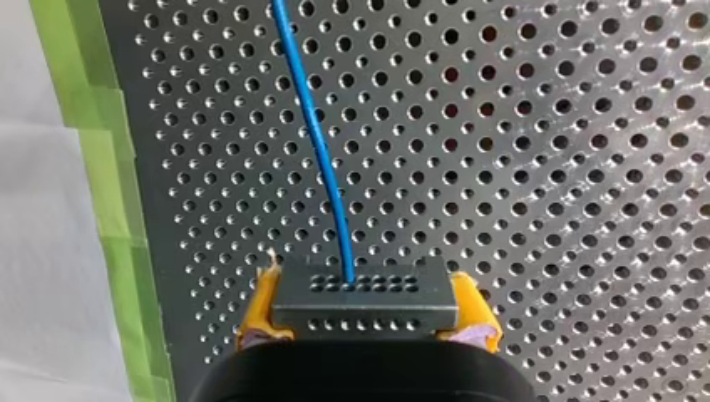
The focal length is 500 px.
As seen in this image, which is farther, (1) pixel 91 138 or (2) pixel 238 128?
(1) pixel 91 138

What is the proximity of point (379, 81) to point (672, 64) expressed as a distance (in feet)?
0.505

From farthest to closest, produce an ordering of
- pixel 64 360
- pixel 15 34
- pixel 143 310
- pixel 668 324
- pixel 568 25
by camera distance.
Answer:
pixel 64 360 > pixel 143 310 > pixel 15 34 > pixel 668 324 > pixel 568 25

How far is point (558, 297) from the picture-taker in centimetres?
32.2

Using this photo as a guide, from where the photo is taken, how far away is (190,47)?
311 mm

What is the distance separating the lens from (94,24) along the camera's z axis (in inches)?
12.58

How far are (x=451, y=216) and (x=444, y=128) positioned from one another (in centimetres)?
5.6

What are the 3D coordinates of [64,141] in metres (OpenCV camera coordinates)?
(-0.207, -0.052, 0.358)

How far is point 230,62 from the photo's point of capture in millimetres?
310

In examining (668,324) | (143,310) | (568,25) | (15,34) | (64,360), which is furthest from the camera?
(64,360)

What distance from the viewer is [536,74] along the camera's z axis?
0.276 m

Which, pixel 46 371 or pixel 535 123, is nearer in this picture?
pixel 535 123

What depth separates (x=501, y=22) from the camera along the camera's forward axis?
0.886 ft

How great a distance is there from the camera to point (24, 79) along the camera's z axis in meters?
0.346

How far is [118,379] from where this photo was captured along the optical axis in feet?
1.436

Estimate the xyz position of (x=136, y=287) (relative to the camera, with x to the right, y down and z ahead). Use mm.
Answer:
(-171, 56, 393)

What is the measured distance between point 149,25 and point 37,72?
9.5 centimetres

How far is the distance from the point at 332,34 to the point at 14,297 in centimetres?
36.5

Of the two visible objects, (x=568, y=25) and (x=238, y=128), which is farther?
(x=238, y=128)

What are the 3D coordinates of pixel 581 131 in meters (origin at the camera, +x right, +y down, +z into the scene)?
(0.125, -0.047, 0.282)

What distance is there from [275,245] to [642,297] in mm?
237

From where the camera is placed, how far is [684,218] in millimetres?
287

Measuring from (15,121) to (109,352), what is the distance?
198 millimetres
